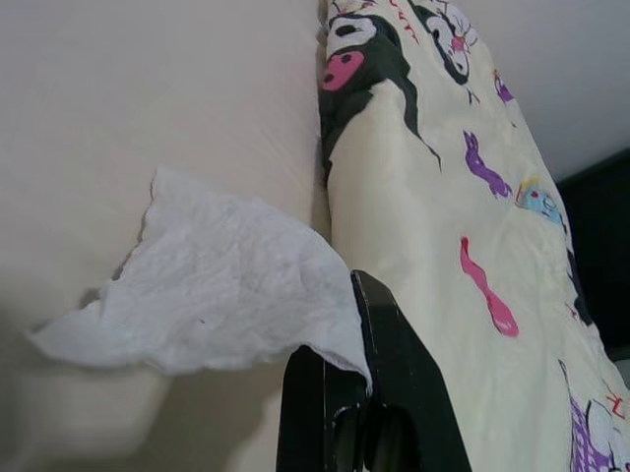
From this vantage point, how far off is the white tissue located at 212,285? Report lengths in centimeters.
9.9 centimeters.
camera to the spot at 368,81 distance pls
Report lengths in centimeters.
29.7 centimeters.
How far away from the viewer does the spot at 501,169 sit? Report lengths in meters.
0.577 meters.
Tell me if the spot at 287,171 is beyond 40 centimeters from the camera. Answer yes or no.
No.
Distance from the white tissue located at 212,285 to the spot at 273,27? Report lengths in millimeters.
253 millimeters.
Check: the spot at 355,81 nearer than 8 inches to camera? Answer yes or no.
No.
